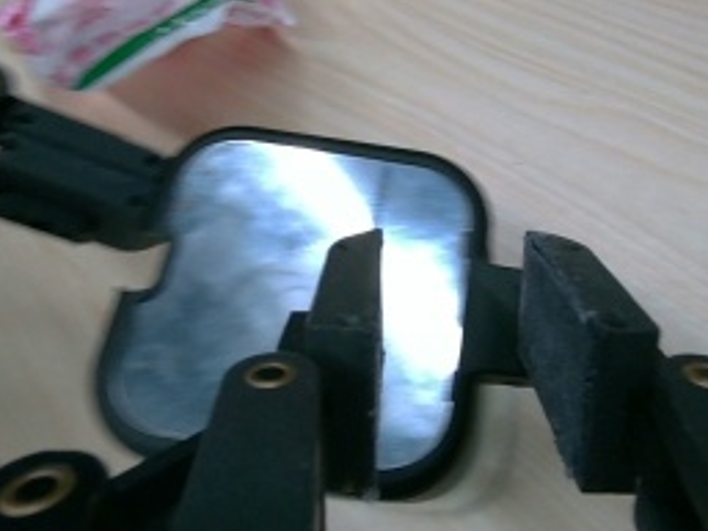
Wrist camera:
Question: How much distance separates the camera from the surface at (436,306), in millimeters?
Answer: about 126 mm

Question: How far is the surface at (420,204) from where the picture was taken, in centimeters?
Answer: about 13.7 cm

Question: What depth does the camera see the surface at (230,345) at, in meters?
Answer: about 0.137 m

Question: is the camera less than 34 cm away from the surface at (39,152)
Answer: yep

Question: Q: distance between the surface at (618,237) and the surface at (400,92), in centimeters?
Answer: about 11.8 cm

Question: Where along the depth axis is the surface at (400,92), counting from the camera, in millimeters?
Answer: about 270 mm

